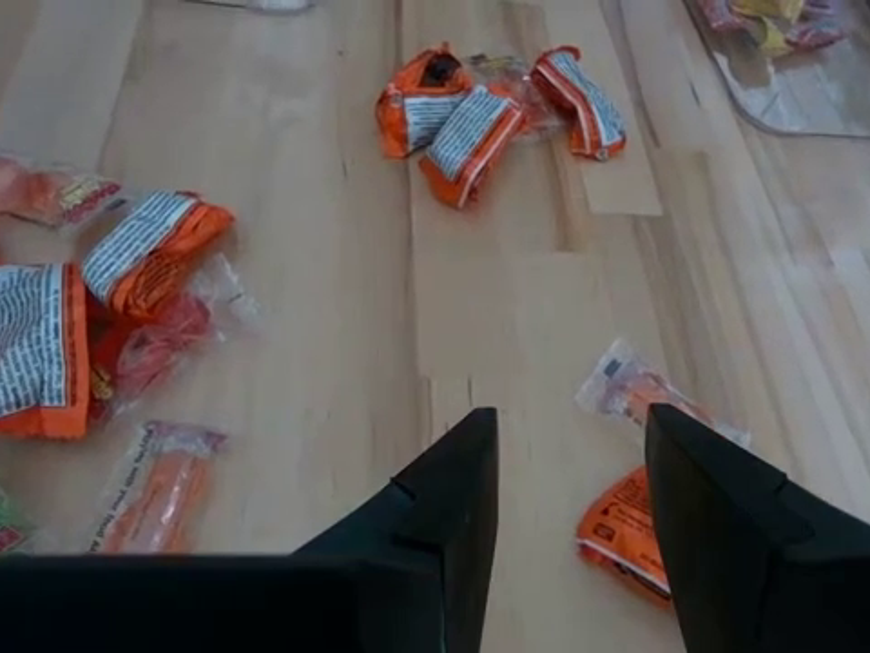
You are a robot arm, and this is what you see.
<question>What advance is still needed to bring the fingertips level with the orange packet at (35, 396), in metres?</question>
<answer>0.077 metres</answer>
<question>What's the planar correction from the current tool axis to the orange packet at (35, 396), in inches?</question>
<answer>6.5 inches left, then 1.3 inches down</answer>
